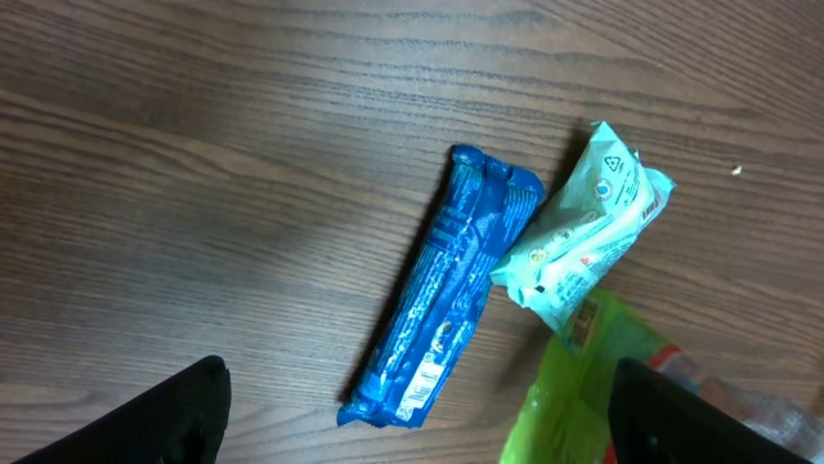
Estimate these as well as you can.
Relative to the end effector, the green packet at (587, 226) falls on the right.
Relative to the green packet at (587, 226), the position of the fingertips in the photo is lower.
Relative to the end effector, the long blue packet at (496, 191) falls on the right.
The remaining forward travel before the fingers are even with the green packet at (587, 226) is 15.0 centimetres.
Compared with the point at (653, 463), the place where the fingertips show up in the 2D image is higher.
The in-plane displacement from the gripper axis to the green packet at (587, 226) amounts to 10.1 centimetres right and 3.1 centimetres down.
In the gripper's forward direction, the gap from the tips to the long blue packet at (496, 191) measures 15.9 centimetres.
